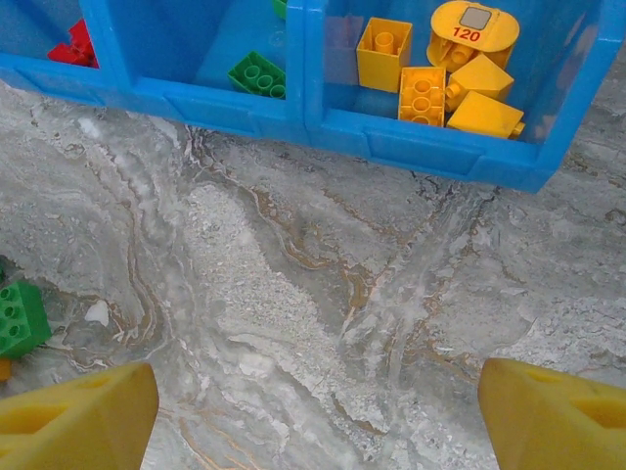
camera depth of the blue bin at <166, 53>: 306 millimeters
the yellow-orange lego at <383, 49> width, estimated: 40 millimeters
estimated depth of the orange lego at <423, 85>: 277 millimeters
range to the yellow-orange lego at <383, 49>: 276 millimeters
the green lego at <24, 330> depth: 276 millimeters
